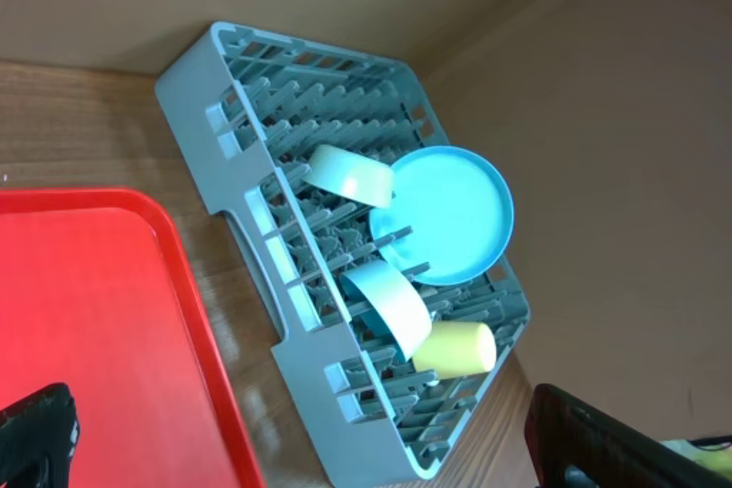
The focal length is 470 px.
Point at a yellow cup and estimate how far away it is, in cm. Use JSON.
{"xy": [458, 351], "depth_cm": 54.5}
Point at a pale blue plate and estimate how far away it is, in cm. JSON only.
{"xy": [452, 196], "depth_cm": 61.7}
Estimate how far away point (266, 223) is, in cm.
45.8
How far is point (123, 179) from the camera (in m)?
0.43
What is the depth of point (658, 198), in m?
0.72
